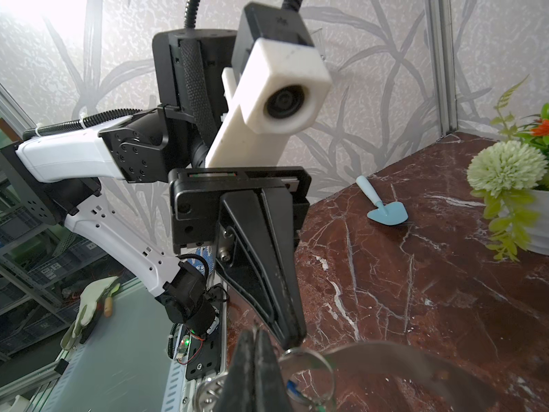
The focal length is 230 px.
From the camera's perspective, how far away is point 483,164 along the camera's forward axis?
12.30 inches

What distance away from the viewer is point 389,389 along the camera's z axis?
306 millimetres

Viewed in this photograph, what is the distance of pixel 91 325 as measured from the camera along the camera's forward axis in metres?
0.647

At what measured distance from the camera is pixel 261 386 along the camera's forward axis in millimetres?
64

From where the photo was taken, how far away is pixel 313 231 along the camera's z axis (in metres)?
0.605

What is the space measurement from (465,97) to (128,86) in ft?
2.854

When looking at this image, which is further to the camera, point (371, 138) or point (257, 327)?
point (371, 138)

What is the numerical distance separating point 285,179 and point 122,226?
1.122 feet

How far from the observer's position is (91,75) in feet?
1.737

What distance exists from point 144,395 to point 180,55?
21.70 inches

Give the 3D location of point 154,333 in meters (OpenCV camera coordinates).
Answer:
(-0.300, 0.296, 0.545)

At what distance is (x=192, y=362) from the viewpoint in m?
0.433

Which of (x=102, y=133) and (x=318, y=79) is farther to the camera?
(x=102, y=133)

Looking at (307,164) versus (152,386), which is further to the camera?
(307,164)

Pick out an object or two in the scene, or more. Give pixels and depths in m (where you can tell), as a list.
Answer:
- keyring (394,356)
- small blue shovel (386,210): 0.544 m

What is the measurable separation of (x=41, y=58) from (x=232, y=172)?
0.699m

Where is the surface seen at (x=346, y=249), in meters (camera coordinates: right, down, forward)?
(0.150, 0.087, 0.514)

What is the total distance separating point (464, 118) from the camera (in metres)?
0.688
